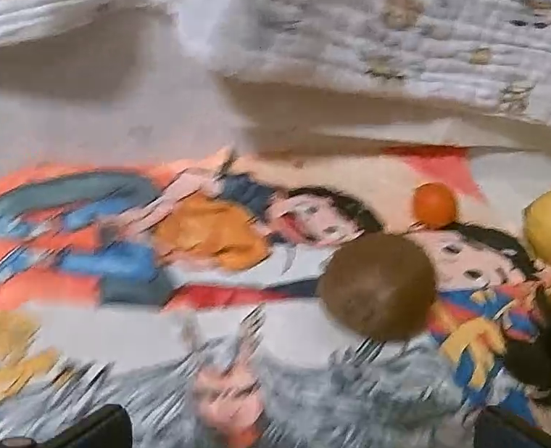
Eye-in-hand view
Looking at this photo, would you say point <396, 368> is nearer to the camera than point <259, 295>? Yes or no?
Answer: Yes.
Depth-wise, point <420, 258> or point <123, 101>: which comes first?
Answer: Point <420, 258>.
Estimate how far from the lens point <498, 254> is.
Answer: 0.351 m.
